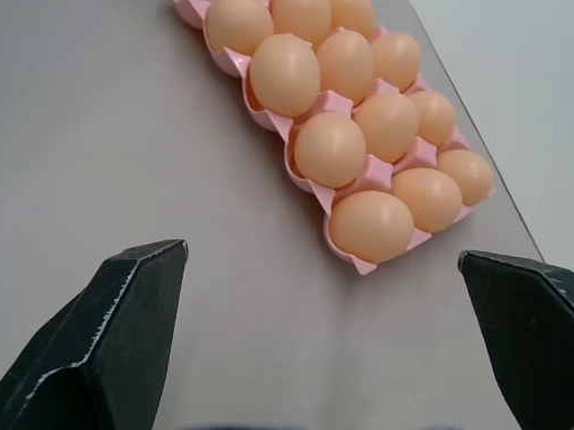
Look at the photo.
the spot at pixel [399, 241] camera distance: 8.8 inches.
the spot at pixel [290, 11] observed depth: 10.0 inches.
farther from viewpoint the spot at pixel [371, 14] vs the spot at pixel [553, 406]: The spot at pixel [371, 14].
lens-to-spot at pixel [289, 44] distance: 9.0 inches.
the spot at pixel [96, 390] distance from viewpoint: 2.3 inches.
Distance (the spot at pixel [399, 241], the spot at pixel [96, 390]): 7.3 inches.
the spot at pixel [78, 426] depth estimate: 2.3 inches.
